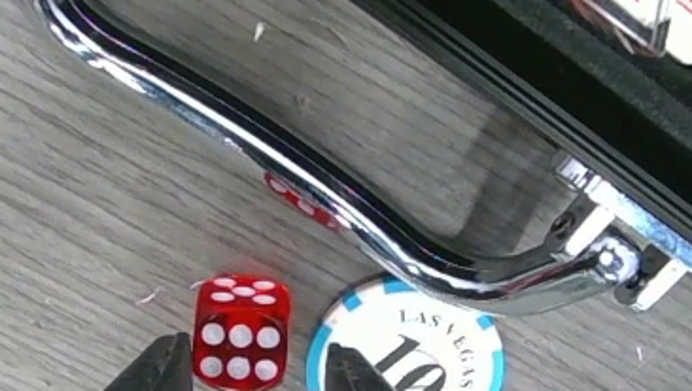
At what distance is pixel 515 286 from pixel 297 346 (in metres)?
0.046

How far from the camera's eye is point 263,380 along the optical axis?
0.492ft

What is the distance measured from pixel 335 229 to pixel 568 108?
0.050 m

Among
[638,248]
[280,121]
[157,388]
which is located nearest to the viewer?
[157,388]

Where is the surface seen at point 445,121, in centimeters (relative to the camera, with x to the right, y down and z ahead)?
(1.8, -1.3, 15.7)

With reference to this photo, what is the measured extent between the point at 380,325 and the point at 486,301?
23 millimetres

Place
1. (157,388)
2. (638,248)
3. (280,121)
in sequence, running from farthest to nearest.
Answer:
(280,121) > (638,248) > (157,388)

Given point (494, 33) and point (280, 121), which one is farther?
point (280, 121)

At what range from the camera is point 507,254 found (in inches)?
6.47

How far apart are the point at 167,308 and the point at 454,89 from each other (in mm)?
70

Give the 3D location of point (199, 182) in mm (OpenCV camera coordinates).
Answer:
(-28, -2, 156)

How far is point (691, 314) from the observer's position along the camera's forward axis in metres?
0.170

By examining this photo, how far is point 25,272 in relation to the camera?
158 millimetres

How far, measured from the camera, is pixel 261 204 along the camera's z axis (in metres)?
0.158

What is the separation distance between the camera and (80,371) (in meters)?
0.164

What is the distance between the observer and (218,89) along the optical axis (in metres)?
0.144

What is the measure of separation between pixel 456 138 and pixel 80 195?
73mm

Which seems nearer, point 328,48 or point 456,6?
point 456,6

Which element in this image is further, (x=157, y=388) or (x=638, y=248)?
(x=638, y=248)

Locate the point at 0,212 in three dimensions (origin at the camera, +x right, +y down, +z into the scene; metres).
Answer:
(-0.068, 0.003, 0.155)

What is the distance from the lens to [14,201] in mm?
154

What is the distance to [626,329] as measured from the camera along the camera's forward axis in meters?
0.170
